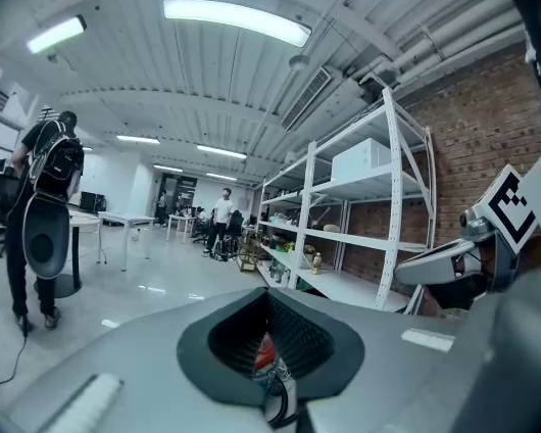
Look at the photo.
Of the spot at pixel (356, 178) and the spot at pixel (313, 241), the more remote from the camera is the spot at pixel (313, 241).
Measured from the camera, the spot at pixel (333, 103) is one hundred fifty-six centimetres away.
Comparing the spot at pixel (361, 298) with the spot at pixel (369, 277), the object at greater depth is the spot at pixel (369, 277).
The camera is separated from the spot at pixel (407, 215) by one hundred eleven centimetres.
The straight-line distance between the spot at pixel (361, 298) and the spot at pixel (333, 103) is two hundred six centimetres.
The camera sees the spot at pixel (191, 184) at a depth of four hundred eighty-five centimetres.
